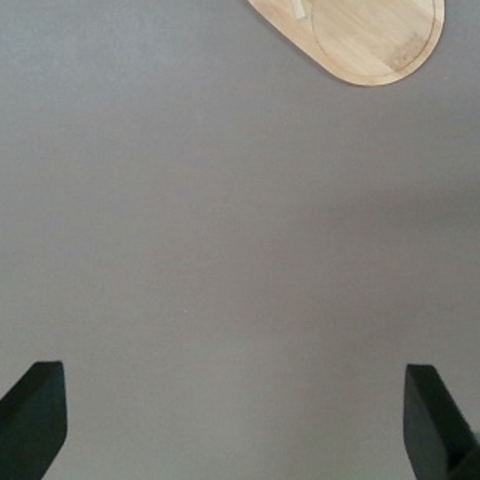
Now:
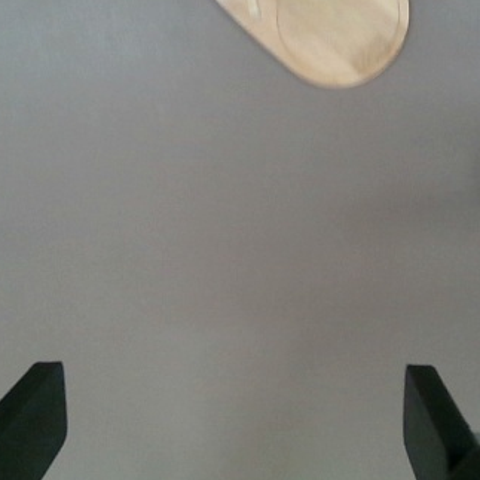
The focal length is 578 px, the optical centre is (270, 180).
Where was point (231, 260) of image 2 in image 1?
[272, 265]
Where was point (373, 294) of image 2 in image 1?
[416, 293]
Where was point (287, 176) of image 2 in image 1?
[326, 177]
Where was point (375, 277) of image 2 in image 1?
[417, 275]
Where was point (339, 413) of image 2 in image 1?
[385, 415]
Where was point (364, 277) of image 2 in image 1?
[407, 276]
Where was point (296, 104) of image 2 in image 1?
[333, 106]
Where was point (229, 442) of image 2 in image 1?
[275, 448]
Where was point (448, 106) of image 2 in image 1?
out of view
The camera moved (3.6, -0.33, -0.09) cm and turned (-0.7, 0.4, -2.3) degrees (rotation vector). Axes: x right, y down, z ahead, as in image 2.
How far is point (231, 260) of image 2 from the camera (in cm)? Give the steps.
In image 1: (272, 265)
Lens distortion: small
With the camera's turn undone = (272, 265) rotated by (0.7, -0.4, 2.3) degrees = (265, 258)
Parallax in x = 265 - 231 = 34 px
Pixels from centre = 265 - 270 = -5 px
Depth = (focal length × move right - pixels from centre × move ahead) / parallax = (578 × 3.6 - (-5) × (-0.09)) / 34 = (2080.8 - 0.45) / 34 = 2080.35 / 34 = 61.2 cm
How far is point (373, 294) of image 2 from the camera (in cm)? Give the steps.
In image 1: (416, 293)
Lens distortion: small
With the camera's turn undone = (416, 293) rotated by (0.7, -0.4, 2.3) degrees = (407, 291)
Parallax in x = 407 - 373 = 34 px
Pixels from centre = 407 - 270 = 137 px
Depth = (focal length × move right - pixels from centre × move ahead) / parallax = (578 × 3.6 - 137 × (-0.09)) / 34 = (2080.8 - (-12.33)) / 34 = 2093.13 / 34 = 61.6 cm
